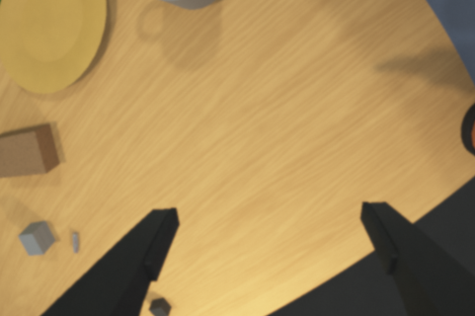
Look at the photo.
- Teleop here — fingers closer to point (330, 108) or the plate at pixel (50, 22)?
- Of the plate and point (330, 108), the fingertips are closer to point (330, 108).
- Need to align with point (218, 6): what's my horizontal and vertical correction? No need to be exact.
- To point right at point (218, 6), I need to shift 57 mm to the left and 106 mm up.
